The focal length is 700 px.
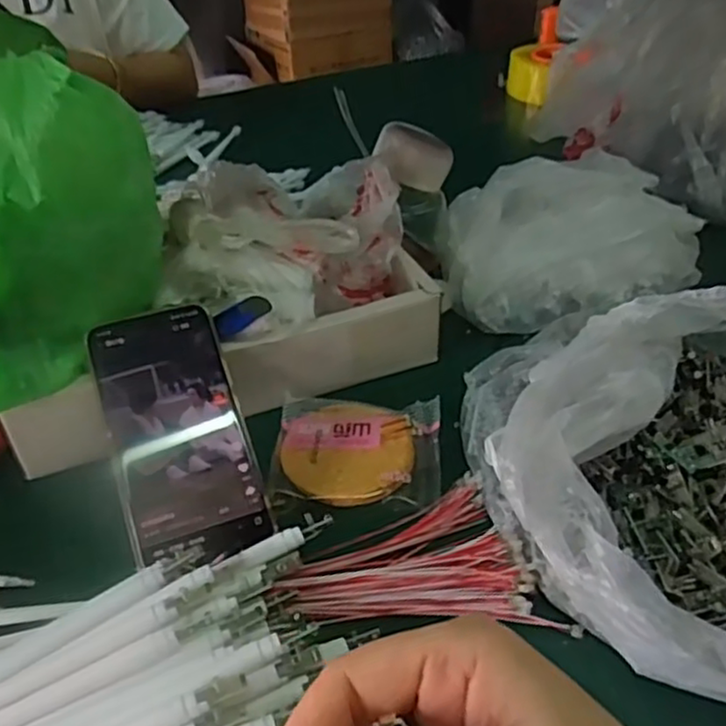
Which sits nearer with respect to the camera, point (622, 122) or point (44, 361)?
point (44, 361)

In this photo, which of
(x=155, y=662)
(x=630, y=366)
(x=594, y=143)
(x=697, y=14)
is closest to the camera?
(x=155, y=662)

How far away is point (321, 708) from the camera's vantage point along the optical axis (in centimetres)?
17.2

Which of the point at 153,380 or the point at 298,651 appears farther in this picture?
the point at 153,380

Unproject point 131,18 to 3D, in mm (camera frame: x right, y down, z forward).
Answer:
(-333, -496, 1007)

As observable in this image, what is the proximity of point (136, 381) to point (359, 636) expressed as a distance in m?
0.198

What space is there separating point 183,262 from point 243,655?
0.269m

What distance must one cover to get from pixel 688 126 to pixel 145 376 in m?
0.580

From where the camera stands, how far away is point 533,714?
0.164 meters

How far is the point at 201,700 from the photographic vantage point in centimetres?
30.6

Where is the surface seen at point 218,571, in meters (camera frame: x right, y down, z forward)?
(-0.073, 0.106, 0.355)

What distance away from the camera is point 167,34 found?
1.051m

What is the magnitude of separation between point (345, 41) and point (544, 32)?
1431 millimetres

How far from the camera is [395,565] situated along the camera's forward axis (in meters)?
0.378

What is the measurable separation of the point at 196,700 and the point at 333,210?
1.394ft

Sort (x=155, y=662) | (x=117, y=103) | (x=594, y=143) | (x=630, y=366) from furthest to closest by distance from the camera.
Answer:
(x=594, y=143) → (x=630, y=366) → (x=117, y=103) → (x=155, y=662)

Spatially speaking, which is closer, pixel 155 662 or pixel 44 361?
pixel 155 662

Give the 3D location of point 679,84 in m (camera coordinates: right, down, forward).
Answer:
(0.310, -0.272, 0.682)

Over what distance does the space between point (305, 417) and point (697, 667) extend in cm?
27.3

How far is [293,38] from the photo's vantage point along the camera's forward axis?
2.456m

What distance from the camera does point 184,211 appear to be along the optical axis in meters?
0.489

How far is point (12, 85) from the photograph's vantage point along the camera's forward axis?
336 mm

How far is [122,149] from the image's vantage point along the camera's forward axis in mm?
377
